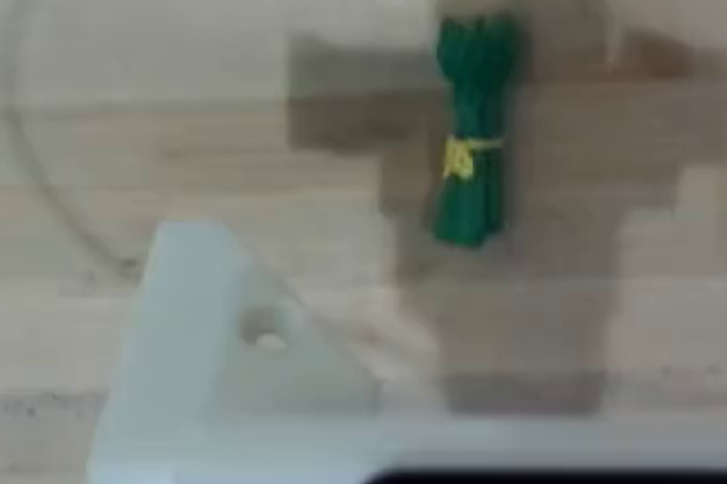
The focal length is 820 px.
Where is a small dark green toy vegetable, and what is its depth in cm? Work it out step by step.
Location: (476, 131)
Edges: (475, 246), (481, 15)
Size in the image = √((481 - 475)² + (246 - 15)²) = 231 px
Physical size ≈ 9.6 cm
Depth = focal length · physical size / size in the image = 820 · 9.6 / 231 = 34.1 cm
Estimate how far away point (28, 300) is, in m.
0.378
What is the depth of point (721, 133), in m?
0.355
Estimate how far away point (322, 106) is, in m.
0.358
